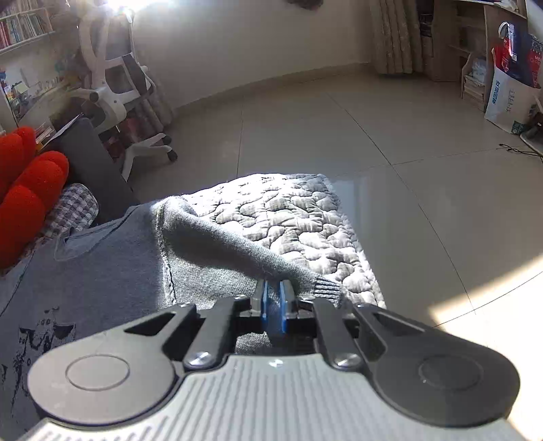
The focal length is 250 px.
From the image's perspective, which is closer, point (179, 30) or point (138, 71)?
point (138, 71)

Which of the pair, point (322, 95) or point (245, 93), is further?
point (245, 93)

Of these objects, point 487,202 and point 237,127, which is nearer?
point 487,202

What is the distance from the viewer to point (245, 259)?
0.609 feet

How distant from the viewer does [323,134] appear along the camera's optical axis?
1.12 m

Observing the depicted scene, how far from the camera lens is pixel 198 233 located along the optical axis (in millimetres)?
199

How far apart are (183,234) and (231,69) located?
1.97 metres

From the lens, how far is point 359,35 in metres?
1.49

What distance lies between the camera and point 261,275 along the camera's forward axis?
18.0cm

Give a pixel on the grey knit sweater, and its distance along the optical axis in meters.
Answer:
(112,258), 0.232 meters

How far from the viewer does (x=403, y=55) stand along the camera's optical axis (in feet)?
4.46

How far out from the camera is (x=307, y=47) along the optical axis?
159.1 centimetres

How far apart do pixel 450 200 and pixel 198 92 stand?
1.94 m

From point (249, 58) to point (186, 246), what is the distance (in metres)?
1.96

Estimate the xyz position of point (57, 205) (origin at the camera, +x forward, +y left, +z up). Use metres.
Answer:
(0.485, 0.575, 0.053)

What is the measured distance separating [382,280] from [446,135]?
2.745 ft

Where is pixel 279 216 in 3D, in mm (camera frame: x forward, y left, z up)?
(222, -5, 8)

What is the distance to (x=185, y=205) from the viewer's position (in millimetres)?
236
